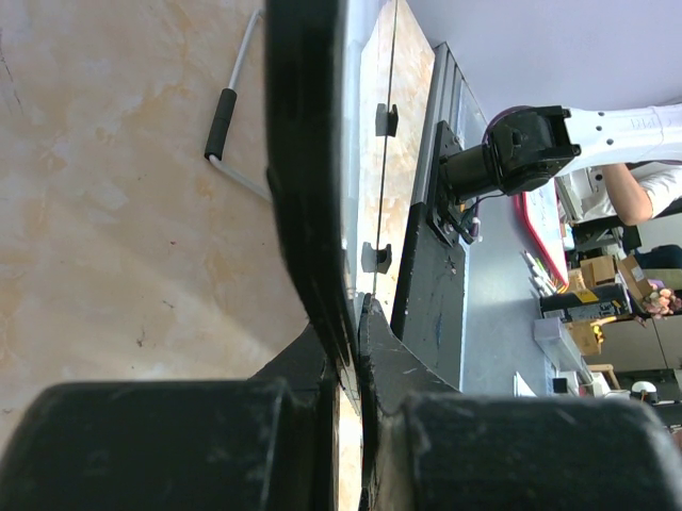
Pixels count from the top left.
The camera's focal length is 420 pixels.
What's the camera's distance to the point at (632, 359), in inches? roughly 102.1 in
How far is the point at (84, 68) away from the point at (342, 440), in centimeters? roughly 20.9 cm
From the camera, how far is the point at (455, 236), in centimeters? roughly 53.4 cm
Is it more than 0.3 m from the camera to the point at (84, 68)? no
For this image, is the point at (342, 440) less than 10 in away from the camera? yes
